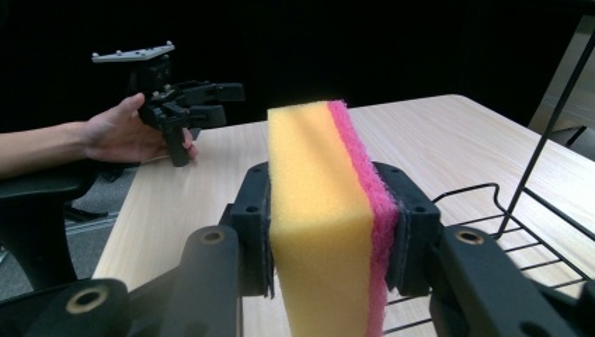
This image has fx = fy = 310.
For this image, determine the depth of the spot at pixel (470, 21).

86 cm

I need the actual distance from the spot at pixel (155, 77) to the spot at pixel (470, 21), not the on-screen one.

88 cm

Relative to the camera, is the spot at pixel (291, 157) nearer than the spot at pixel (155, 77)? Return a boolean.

True

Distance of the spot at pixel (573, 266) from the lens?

26 cm

